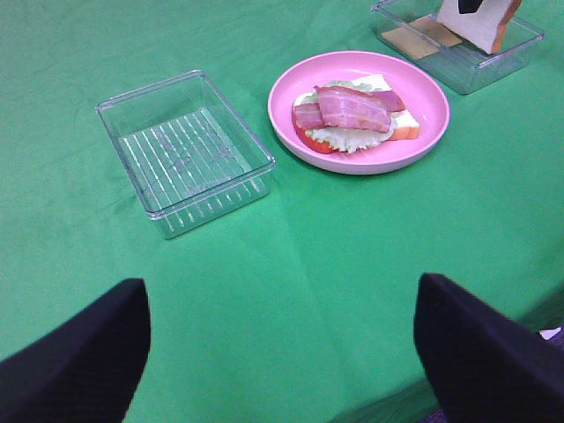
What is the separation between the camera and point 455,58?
556mm

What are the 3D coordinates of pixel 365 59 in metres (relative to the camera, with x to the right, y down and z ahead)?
(0.112, -0.176, 0.578)

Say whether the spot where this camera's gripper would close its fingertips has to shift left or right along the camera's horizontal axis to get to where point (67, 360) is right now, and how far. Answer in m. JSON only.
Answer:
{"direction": "left", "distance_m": 0.038}

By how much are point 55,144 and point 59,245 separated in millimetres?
153

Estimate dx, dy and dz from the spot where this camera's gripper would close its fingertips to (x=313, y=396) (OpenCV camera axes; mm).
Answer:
(25, 124, 213)

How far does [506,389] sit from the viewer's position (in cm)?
7.8

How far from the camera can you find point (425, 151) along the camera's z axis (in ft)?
1.53

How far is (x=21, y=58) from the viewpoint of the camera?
65.1 centimetres

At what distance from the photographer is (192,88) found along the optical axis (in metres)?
0.54

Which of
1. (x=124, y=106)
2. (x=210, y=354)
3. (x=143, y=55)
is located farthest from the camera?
(x=143, y=55)

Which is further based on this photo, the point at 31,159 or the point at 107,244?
the point at 31,159

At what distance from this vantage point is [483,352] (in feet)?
0.28

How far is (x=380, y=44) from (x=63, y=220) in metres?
0.49

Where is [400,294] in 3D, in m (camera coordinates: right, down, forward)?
(0.106, 0.091, 0.386)

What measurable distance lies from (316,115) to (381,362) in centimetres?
27.6

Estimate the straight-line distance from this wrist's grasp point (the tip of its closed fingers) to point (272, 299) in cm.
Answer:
27.3

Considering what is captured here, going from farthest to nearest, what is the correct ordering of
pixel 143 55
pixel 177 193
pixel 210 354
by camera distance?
1. pixel 143 55
2. pixel 177 193
3. pixel 210 354

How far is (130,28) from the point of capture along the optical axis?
699 millimetres

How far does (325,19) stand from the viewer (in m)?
0.70

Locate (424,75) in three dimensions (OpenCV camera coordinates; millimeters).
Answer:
(179, -145, 543)

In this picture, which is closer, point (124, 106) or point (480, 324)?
point (480, 324)

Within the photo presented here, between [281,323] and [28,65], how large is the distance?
54.1 cm

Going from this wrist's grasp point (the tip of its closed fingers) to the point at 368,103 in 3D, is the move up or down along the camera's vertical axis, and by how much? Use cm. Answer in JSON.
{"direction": "up", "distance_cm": 12.9}

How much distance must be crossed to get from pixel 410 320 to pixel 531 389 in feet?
1.04

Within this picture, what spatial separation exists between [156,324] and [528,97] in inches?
20.32

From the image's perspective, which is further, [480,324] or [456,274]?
[456,274]

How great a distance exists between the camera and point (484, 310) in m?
0.10
